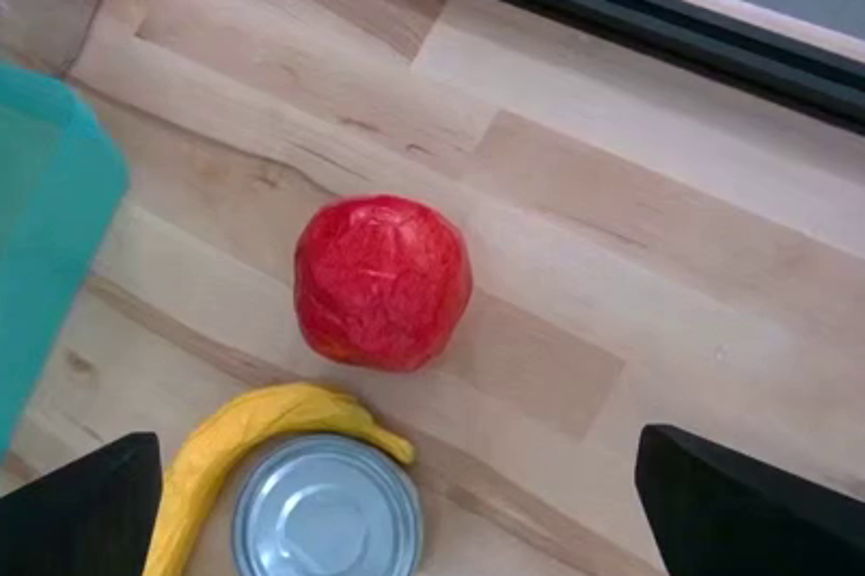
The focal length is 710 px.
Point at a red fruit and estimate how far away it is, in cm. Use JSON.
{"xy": [382, 283], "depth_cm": 27.6}
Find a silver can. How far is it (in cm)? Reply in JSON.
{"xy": [326, 531], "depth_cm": 31.1}
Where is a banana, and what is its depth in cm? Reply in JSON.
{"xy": [203, 503], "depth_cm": 33.0}
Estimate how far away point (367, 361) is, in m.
0.295
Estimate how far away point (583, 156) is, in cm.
34.1
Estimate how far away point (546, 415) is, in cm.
32.5
